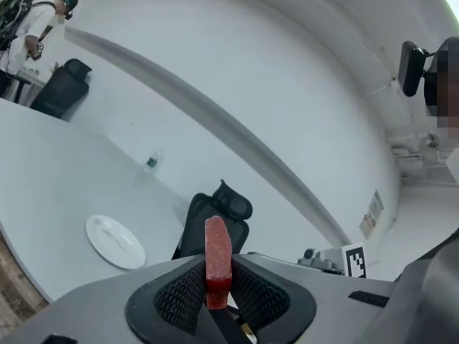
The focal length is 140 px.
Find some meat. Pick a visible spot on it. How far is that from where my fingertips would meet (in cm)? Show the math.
Where the fingertips would meet: at (223, 252), depth ≈ 11.0 cm
Meat: at (216, 258), depth ≈ 10.1 cm
Forward = object depth − fingertip depth = 10.1 − 11.0 = -0.9 cm
Right of the fingertips ≈ -0.6 cm
Down from the fingertips ≈ 0.1 cm
Total distance = √(forward² + right² + down²) = √((-0.9)² + (-0.6)² + 0.1²) = 1.1 cm
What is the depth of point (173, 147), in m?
1.024
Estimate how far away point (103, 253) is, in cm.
22.5
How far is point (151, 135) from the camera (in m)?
1.003
